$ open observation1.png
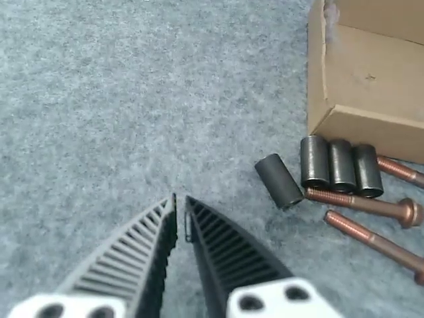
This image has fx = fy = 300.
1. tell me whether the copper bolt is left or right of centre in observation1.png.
Right
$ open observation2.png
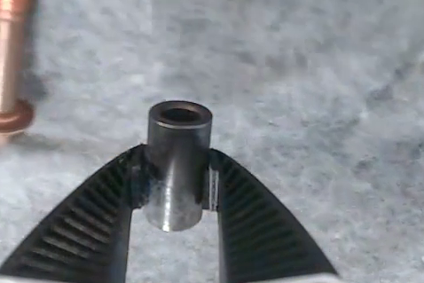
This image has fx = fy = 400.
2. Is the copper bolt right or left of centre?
Left
